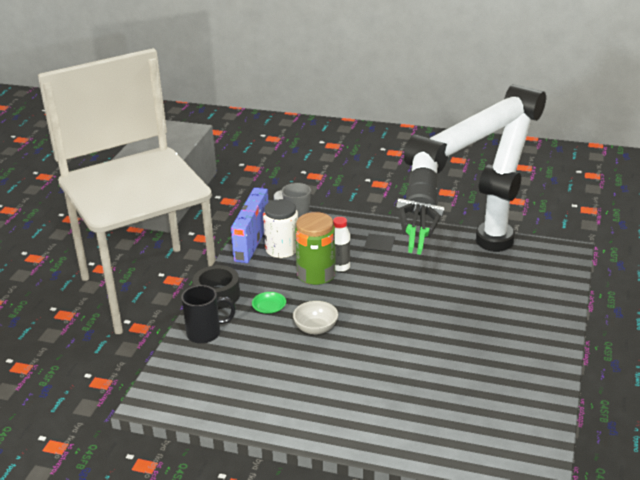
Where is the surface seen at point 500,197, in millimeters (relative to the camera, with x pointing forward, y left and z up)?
(2196, -416, 98)

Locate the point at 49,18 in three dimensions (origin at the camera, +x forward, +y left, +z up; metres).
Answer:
(4.934, 1.403, 1.149)

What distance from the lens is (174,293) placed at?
3589 millimetres

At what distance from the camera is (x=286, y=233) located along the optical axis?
2227 mm

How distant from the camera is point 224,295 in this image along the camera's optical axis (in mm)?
2093

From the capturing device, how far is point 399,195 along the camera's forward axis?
13.599 feet

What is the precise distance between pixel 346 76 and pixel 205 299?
9.217ft

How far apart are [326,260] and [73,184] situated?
1.538 m

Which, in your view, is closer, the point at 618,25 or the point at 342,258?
the point at 342,258

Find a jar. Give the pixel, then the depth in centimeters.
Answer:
(280,228), 221.6 centimeters

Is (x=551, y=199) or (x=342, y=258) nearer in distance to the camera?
(x=342, y=258)

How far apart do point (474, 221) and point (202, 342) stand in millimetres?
2160

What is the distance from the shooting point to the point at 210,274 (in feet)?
7.088

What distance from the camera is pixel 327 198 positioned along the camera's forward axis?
413.9 centimetres

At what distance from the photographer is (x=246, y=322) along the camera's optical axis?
2067 mm

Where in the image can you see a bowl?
[269, 302]

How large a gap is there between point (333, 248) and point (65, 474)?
1.258 m

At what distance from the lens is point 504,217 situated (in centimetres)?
223.7
